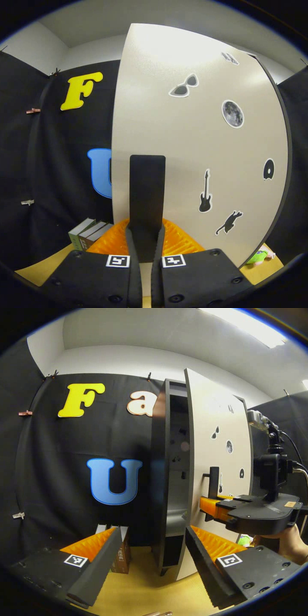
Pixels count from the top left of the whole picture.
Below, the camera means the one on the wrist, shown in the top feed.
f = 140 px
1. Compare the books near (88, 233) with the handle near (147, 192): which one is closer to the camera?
the handle
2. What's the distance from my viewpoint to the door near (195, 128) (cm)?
17.3 centimetres
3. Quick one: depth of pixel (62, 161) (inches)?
24.6 inches
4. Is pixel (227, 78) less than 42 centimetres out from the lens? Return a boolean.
true
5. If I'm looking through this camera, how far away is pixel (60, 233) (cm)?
57.5 centimetres
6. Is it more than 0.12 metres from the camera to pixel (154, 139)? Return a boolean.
true
